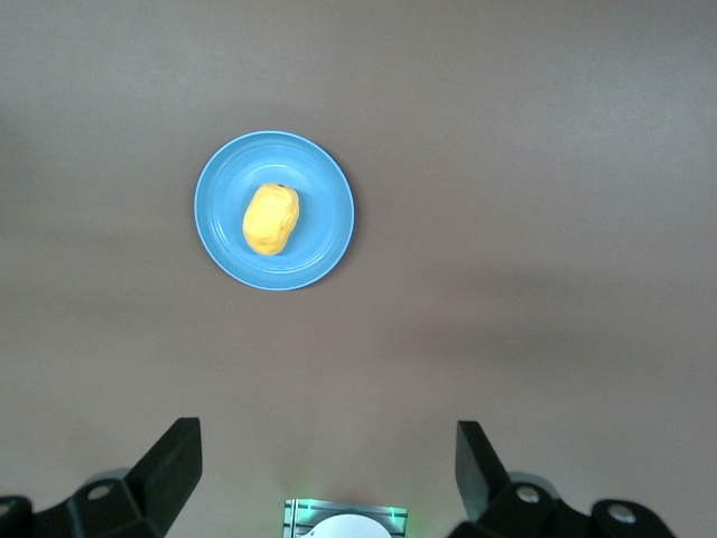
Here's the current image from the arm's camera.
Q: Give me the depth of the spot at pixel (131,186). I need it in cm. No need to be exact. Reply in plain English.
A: It's 55 centimeters away.
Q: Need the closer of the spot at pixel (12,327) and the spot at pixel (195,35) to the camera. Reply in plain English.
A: The spot at pixel (195,35), by the look of it.
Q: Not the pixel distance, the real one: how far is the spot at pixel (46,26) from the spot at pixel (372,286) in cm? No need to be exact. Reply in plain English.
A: Roughly 50 centimeters in a straight line.
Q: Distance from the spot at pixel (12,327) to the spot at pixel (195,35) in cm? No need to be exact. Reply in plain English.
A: Estimated: 47 centimeters.
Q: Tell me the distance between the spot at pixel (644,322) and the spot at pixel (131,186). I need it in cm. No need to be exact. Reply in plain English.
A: They're about 71 centimeters apart.
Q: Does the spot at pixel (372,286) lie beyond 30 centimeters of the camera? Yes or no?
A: yes
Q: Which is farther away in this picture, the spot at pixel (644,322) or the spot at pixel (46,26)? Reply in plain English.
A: The spot at pixel (644,322) is the farther one.
